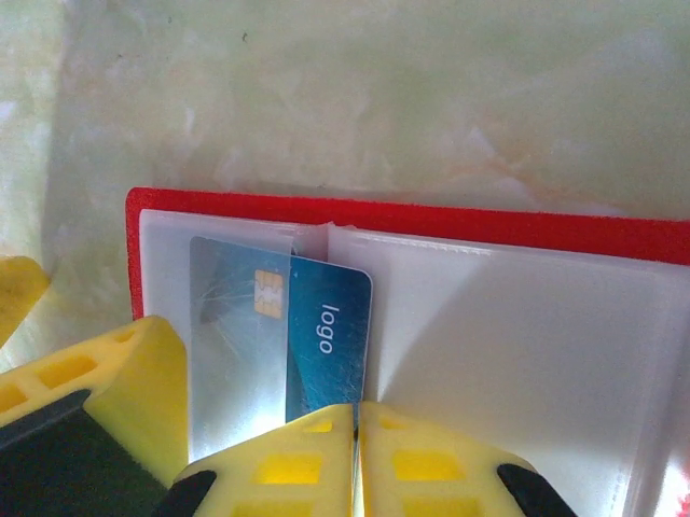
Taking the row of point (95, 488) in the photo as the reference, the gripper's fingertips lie above it.
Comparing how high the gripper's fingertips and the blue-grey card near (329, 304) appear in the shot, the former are lower.
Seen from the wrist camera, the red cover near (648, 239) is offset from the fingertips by 0.049 m right.
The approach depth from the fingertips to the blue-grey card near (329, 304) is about 0.012 m.
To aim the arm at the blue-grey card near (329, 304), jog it 0.006 m left and 0.023 m up.
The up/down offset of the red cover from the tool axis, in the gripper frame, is 0.046 m up.
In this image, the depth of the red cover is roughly 0.070 m.
